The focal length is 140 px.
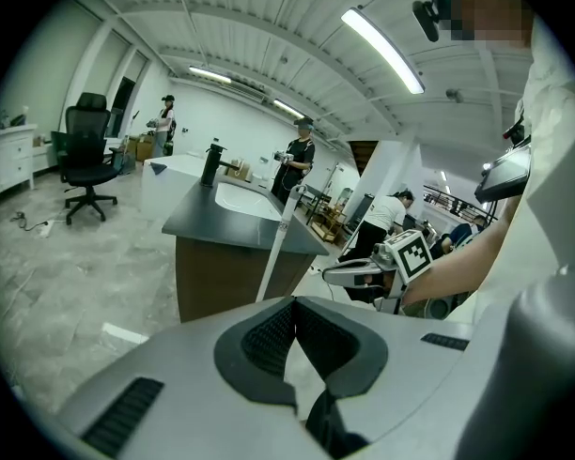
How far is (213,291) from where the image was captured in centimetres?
42.7

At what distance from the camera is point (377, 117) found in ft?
7.226

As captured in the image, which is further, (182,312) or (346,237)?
(346,237)

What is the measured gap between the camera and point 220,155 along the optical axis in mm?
519

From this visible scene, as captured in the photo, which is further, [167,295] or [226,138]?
[226,138]

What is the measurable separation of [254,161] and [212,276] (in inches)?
184.43

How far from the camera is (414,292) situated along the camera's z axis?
19.1cm

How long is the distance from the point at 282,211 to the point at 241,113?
15.561ft

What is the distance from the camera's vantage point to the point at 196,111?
310.6 centimetres

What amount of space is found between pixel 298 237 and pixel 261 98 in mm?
4838

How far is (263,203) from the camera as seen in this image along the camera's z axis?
741 mm

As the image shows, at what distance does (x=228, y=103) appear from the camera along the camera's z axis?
10.853 ft

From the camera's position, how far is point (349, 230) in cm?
298.5

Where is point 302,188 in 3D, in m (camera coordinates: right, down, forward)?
(0.033, -0.096, 0.318)

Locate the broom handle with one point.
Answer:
(273,254)

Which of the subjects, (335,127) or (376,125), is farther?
(335,127)

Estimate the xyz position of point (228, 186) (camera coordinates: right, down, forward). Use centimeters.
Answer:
(-32.6, -24.1, 73.9)

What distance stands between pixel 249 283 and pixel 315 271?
1365 mm
